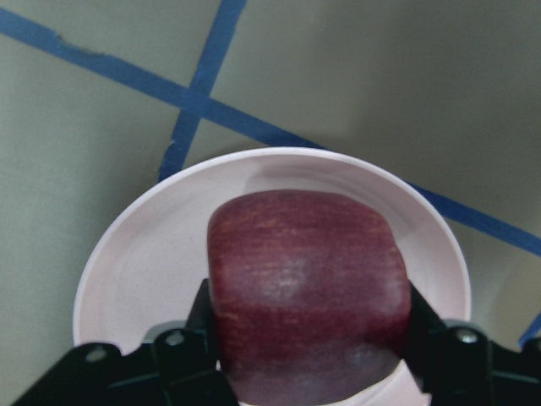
Given 240 mm, is the spot at (194, 335) nearer the camera than that? Return JSON. -> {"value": true}
camera to the spot at (61, 239) distance pls
Give it in mm. Return JSON. -> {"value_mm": 200}
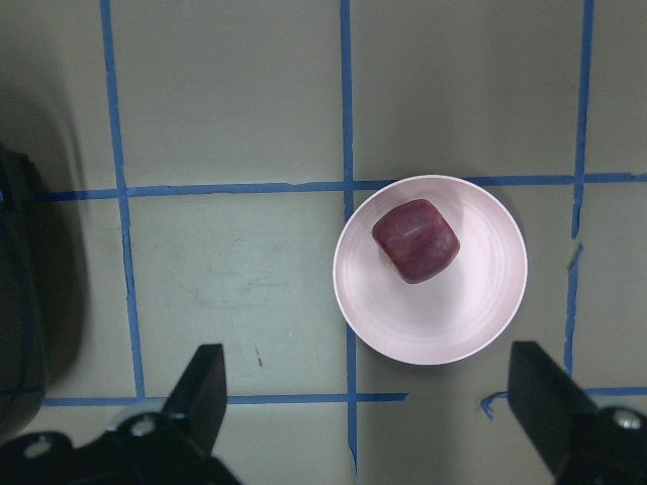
Given 300 mm, is the spot at (589, 277) nearer the camera than that? Return JSON. -> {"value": false}
camera to the spot at (596, 423) distance pls
Give it in mm. Return JSON. -> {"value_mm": 101}
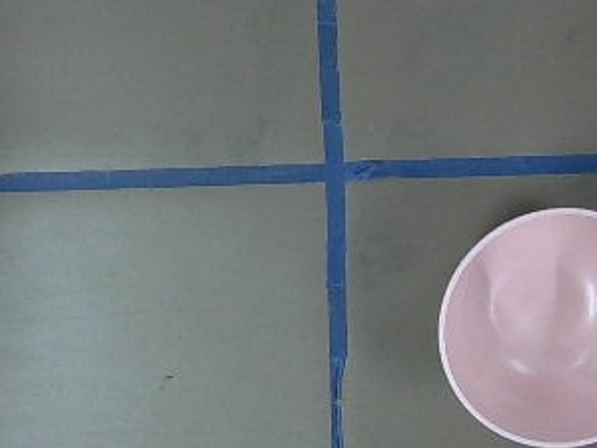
Given 200 mm, is the spot at (12, 3) nearer the camera than that? Return JSON. -> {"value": false}
camera to the spot at (528, 199) distance pls
Give it in mm. Return JSON. -> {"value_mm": 484}
